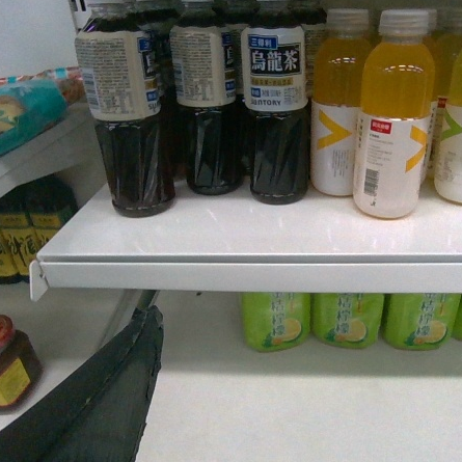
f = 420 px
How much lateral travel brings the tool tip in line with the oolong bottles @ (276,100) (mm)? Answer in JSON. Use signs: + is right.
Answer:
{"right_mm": -30}
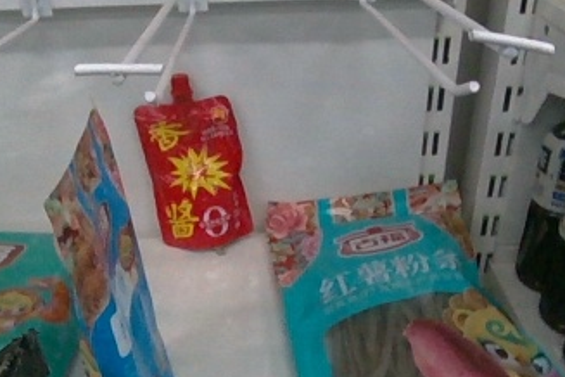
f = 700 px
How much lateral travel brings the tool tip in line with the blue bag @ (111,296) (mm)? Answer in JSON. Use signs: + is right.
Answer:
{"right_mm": -95}
